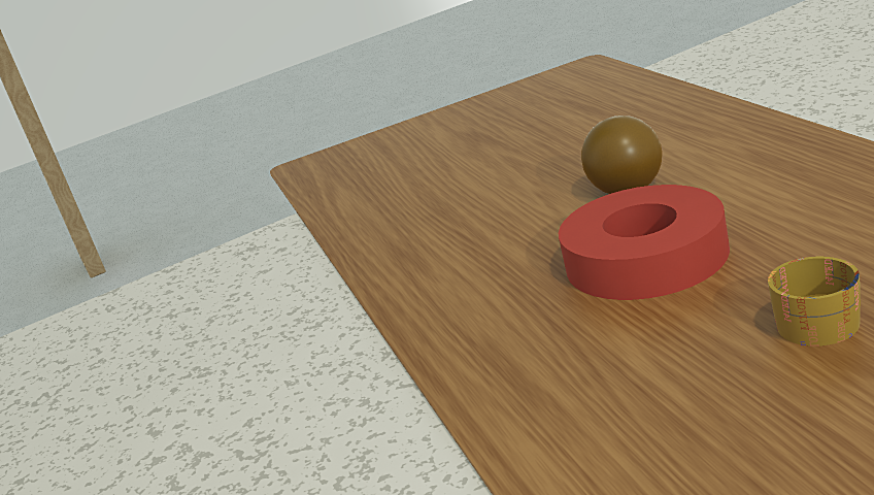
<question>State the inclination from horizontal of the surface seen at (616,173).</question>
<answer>About 86 deg</answer>
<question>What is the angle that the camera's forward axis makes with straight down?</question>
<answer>About 66 deg</answer>
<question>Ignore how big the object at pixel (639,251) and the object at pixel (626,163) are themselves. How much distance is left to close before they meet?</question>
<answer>About 0.02 meters</answer>
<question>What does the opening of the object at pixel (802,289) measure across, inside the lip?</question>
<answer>About 0.03 meters</answer>
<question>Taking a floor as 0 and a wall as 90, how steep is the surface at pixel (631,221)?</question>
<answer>About 90 deg</answer>
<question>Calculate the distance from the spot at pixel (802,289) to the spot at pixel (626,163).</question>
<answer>About 0.13 meters</answer>
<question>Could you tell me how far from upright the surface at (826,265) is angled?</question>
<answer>About 1 deg</answer>
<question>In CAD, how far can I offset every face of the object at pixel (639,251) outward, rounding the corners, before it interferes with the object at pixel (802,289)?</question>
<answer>About 0.04 meters</answer>
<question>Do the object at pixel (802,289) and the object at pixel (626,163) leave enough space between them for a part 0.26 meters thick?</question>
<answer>No</answer>
